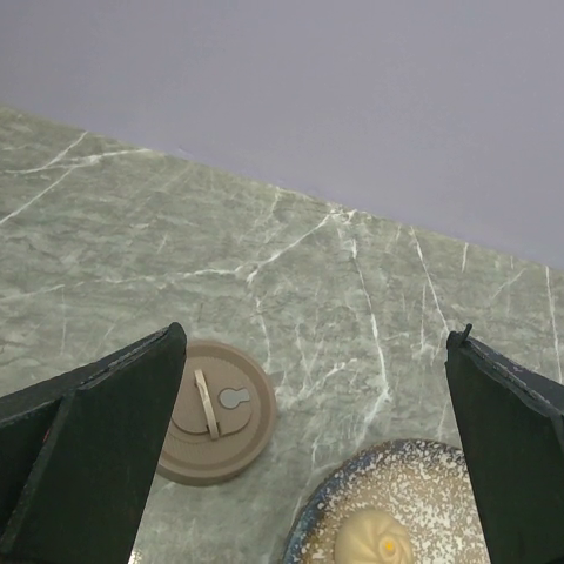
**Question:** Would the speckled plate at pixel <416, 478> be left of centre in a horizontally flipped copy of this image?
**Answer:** yes

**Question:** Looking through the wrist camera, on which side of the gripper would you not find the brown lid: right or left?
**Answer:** right

